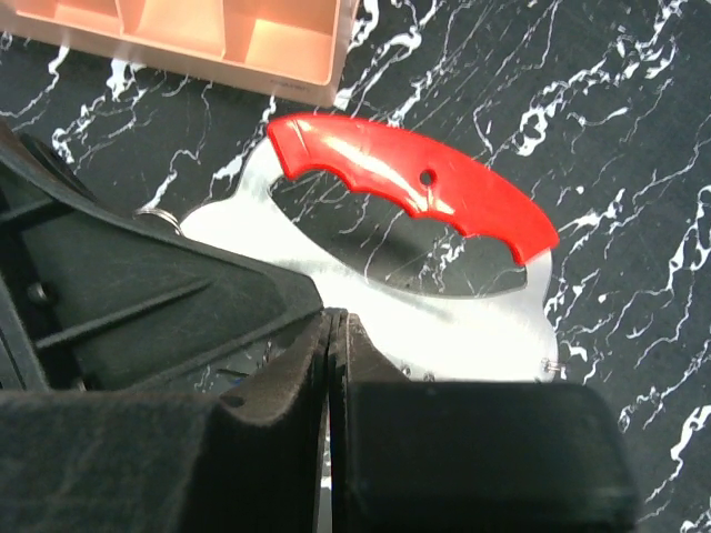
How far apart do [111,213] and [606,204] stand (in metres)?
0.361

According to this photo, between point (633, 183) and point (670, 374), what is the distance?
15.8cm

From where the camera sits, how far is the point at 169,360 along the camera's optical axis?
5.27 inches

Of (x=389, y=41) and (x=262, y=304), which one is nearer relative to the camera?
(x=262, y=304)

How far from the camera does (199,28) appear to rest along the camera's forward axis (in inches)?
13.51

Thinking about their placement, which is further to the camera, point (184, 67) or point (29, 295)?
point (184, 67)

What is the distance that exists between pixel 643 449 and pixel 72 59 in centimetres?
46.9

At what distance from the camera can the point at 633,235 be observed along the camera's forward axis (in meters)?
0.355

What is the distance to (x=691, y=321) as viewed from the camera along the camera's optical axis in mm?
351

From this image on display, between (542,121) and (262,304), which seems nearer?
(262,304)

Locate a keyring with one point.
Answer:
(167, 215)

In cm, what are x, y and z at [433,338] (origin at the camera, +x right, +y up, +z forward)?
(6.2, -5.4, 35.1)

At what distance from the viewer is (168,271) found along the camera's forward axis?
5.34 inches

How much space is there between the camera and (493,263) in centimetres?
35.5

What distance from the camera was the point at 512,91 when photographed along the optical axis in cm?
36.2

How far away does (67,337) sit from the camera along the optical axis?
0.120 m

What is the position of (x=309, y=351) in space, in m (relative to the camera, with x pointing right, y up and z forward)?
(-0.011, -0.019, 0.104)

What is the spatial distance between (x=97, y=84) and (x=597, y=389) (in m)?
0.486
